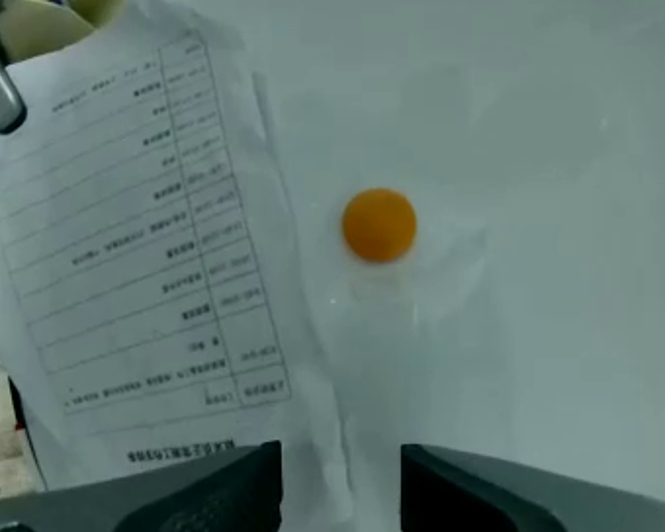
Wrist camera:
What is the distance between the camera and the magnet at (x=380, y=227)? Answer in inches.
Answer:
About 4.6 in
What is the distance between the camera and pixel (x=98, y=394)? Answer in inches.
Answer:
About 5.1 in
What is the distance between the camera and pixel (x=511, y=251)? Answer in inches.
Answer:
About 4.2 in
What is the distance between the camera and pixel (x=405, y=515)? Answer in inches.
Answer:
About 2.9 in
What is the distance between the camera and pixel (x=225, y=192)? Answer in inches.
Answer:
About 5.3 in
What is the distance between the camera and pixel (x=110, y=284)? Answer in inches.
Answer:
About 5.5 in
